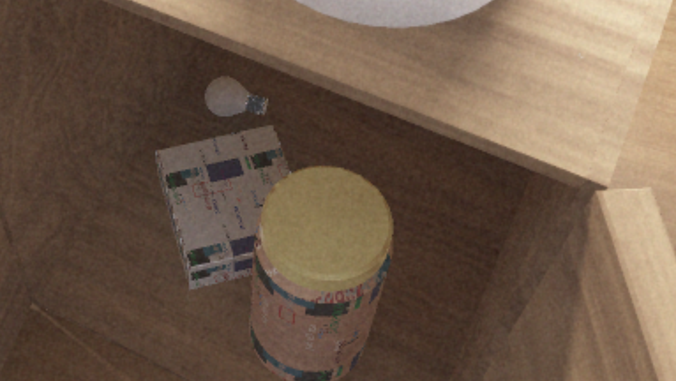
[request] Depth estimate for the box near 219,200, please. I need it in cm.
[reply] approx. 56.5 cm
[request] What distance separates point 20,233 from the camera in cm?
[reply] approx. 49.0 cm
[request] distance camera point 468,214
I need it in cm.
[reply] approx. 61.0 cm
[request] Is point 202,127 farther from the camera than point 173,11? True or false?
[reply] true
